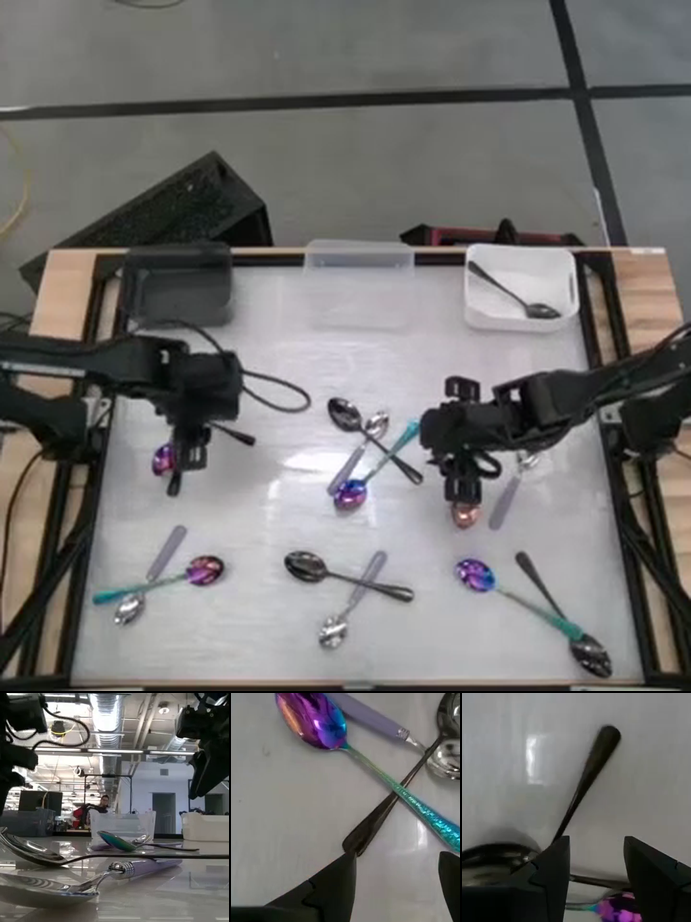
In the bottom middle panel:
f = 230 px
Q1. If the end effector travels 300 mm straight along where it's pointed, does it stop short of the black spoon seen at <432, 750>? Write 1 for yes and 0 for no.
A1. 0

Q2. Range to the teal handle seen at <383, 775>?
A2. 196 mm

Q3. Still short of the lilac handle seen at <375, 717> after the jaws advance 100 mm straight ahead? Write 1 for yes and 0 for no.
A3. 1

Q4. Right or left: which way to slide the gripper toward the black spoon seen at <432, 750>?
A4. Right

Q5. Tell me if the tool tip is pointed at the lilac handle seen at <375, 717> with no more than 44 mm of miss. Write 1 for yes and 0 for no.
A5. 0

Q6. How far to the side of the end effector does the teal handle seen at <383, 775> lie?
A6. 6 mm left

